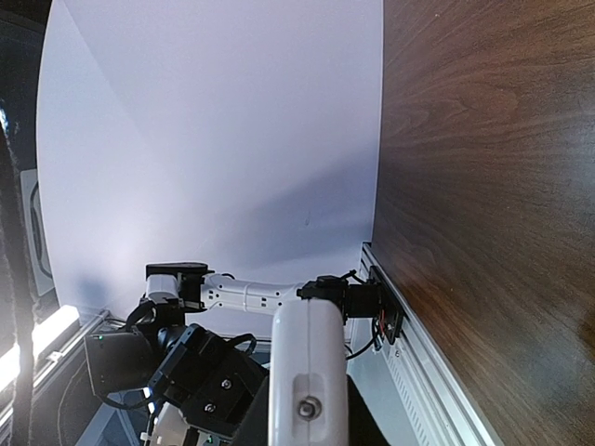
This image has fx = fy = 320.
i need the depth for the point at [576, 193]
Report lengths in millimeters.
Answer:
The point at [576, 193] sits about 146 mm away.
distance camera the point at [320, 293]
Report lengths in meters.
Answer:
0.509 m from the camera.
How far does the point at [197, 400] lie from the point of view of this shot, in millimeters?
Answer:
Maybe 184 mm.
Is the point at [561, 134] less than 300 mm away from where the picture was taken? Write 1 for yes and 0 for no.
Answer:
1
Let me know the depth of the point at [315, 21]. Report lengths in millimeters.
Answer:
624 mm.
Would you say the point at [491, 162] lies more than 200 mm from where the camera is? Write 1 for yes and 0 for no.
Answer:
1
